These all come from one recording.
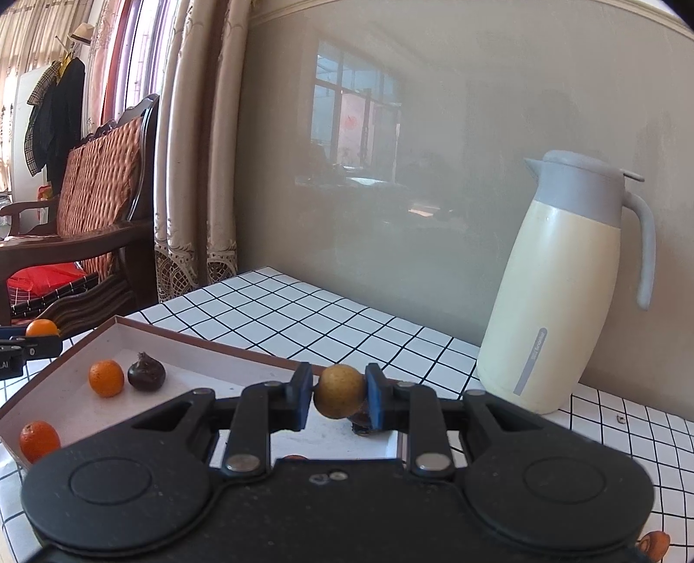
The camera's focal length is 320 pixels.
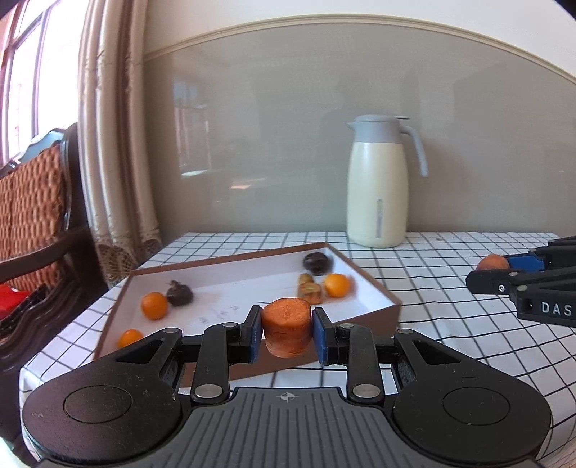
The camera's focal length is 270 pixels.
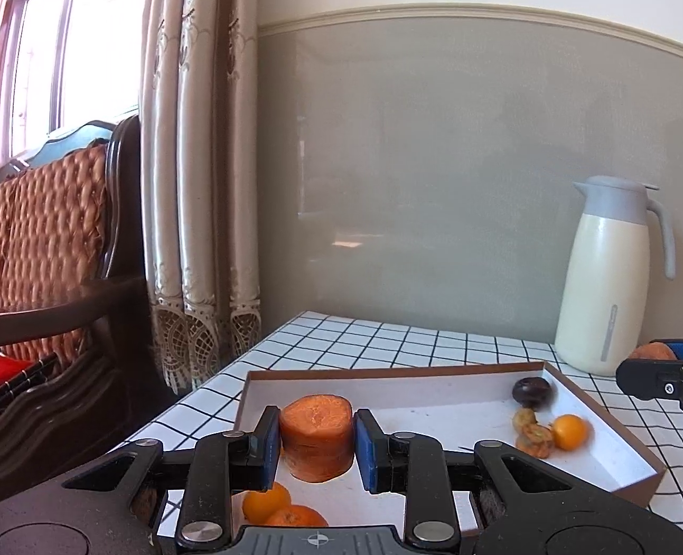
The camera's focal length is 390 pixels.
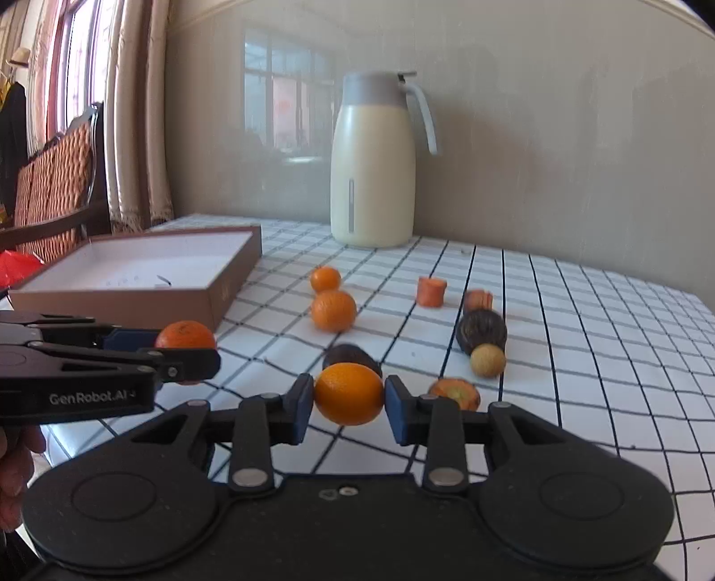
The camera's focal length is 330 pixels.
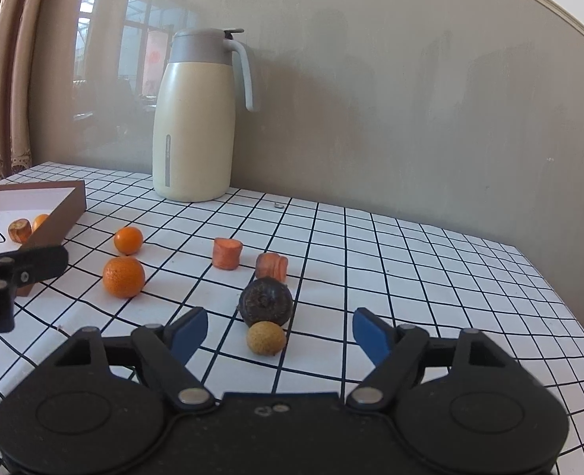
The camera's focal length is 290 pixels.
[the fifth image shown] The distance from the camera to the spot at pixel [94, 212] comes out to thirty-seven centimetres.
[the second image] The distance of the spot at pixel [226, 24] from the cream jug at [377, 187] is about sixty centimetres.
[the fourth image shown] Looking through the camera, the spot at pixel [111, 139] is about sixty-three centimetres away.
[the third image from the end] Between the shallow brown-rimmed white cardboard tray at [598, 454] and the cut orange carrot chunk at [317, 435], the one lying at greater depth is the shallow brown-rimmed white cardboard tray.
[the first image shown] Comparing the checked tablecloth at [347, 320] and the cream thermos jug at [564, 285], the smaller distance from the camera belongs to the cream thermos jug.
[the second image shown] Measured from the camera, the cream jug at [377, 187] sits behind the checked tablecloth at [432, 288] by twelve centimetres.
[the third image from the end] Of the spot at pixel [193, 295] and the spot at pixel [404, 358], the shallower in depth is the spot at pixel [404, 358].
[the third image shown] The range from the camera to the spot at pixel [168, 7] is fifty-five centimetres.
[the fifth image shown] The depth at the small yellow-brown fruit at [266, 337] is twenty centimetres.
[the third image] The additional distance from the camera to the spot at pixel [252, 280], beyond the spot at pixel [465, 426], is thirty-three centimetres.
